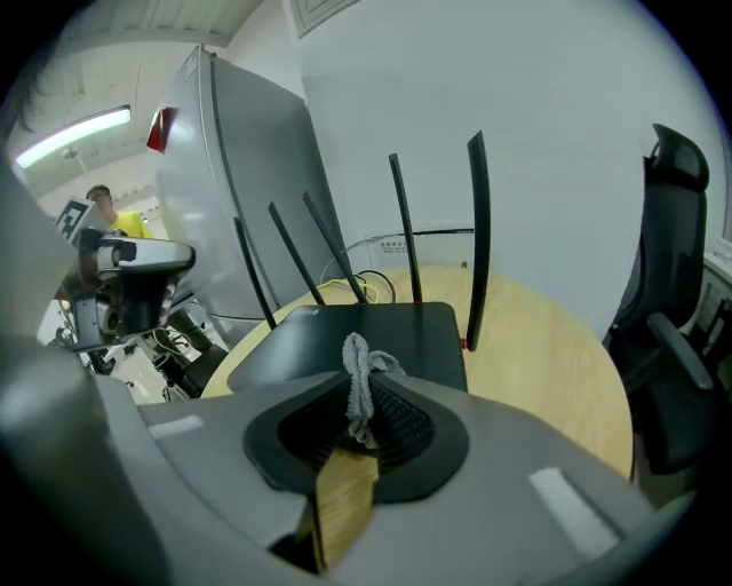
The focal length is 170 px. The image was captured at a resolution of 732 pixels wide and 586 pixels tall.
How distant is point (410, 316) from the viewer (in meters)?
0.199

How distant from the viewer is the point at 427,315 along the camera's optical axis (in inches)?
7.57

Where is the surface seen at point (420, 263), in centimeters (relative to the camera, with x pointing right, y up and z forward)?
(15.0, 6.7, 45.3)

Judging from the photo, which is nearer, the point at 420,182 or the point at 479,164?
the point at 479,164

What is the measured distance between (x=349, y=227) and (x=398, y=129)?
312 millimetres

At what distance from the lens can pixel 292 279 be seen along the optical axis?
0.520m

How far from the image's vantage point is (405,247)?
1.528 ft

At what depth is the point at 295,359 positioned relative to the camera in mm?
174

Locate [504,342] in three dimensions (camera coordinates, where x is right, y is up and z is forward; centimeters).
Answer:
(17.1, -6.6, 17.2)

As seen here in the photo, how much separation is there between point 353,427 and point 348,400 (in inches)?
0.86

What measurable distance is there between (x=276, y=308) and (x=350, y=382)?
425mm

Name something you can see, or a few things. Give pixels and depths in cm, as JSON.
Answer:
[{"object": "small grey cloth", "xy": [359, 372], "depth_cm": 10.1}]

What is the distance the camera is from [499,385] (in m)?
0.133

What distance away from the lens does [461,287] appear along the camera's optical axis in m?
0.304

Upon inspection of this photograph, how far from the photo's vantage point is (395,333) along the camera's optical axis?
179 millimetres

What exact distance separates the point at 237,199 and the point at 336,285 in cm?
33.2

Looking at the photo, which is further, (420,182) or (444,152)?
(420,182)

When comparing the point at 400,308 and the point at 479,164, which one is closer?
the point at 479,164
